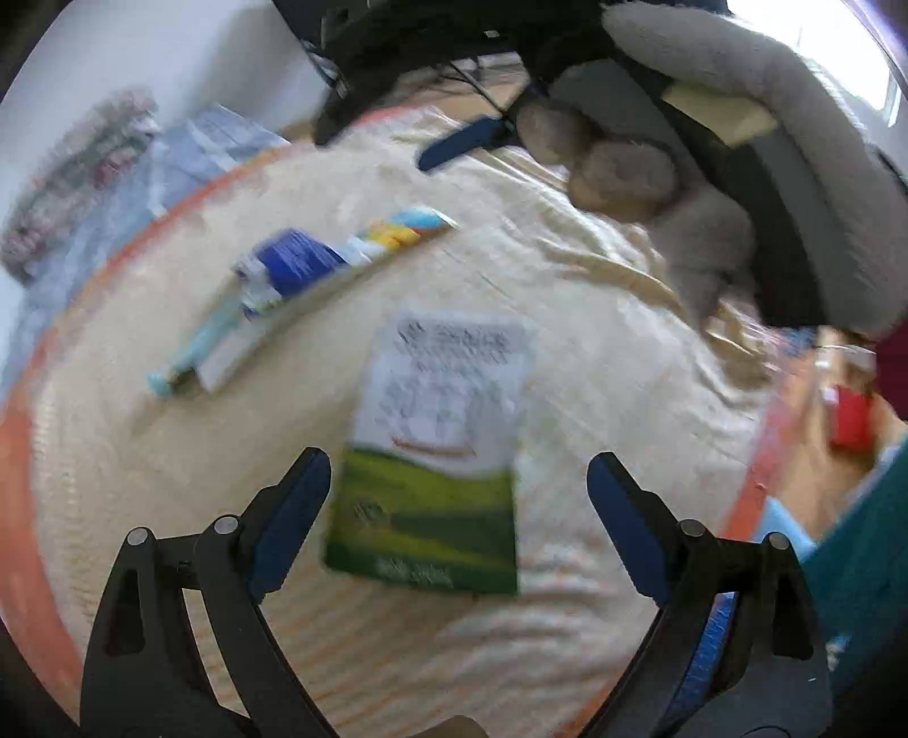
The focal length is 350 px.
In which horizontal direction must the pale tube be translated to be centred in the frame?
Right

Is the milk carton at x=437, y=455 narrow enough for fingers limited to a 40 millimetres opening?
No

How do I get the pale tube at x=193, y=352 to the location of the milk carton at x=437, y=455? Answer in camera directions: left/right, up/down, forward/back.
Right 149 millimetres, down 46 millimetres, back 14 millimetres

